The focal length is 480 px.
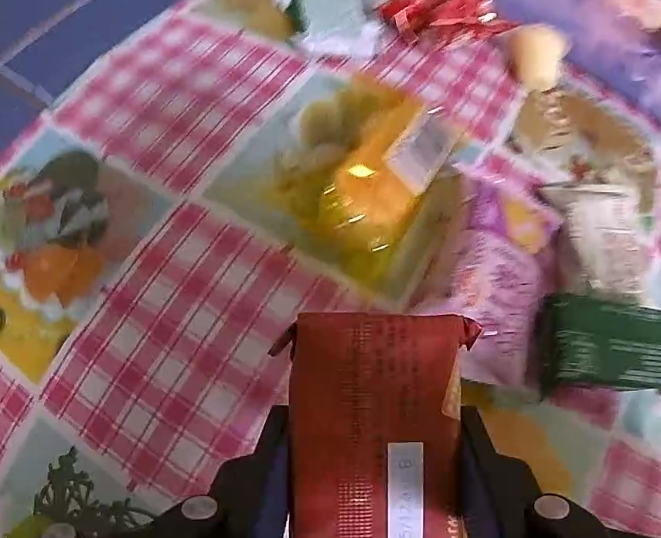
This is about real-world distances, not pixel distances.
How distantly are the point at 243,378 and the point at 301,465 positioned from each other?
0.102m

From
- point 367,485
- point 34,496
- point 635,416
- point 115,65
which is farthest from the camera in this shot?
point 115,65

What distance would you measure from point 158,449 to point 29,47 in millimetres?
318

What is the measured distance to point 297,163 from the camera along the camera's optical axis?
25.0cm

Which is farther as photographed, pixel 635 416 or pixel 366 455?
pixel 635 416

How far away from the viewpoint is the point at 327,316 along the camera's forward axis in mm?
110

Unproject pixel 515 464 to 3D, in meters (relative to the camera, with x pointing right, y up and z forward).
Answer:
(0.037, -0.039, 0.085)

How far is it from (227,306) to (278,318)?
24 mm

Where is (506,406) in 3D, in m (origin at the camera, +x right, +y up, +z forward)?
(0.079, -0.062, 0.199)

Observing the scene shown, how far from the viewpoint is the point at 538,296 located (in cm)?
19.8

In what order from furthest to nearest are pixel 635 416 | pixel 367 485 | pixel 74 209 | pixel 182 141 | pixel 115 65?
pixel 115 65
pixel 182 141
pixel 74 209
pixel 635 416
pixel 367 485

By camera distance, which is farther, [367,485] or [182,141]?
[182,141]

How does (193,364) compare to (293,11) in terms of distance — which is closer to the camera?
(193,364)

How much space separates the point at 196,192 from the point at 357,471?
0.179m

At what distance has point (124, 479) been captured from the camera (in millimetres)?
172

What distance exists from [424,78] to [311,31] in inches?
3.14

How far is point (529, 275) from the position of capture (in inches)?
7.61

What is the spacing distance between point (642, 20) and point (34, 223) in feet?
1.403

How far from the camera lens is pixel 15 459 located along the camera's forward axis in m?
0.169

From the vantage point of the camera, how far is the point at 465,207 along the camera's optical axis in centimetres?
21.0

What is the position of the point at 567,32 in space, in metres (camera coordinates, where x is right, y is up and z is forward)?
(0.181, 0.189, 0.307)

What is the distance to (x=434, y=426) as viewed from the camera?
3.99 inches

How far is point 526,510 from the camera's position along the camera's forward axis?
2.81 inches
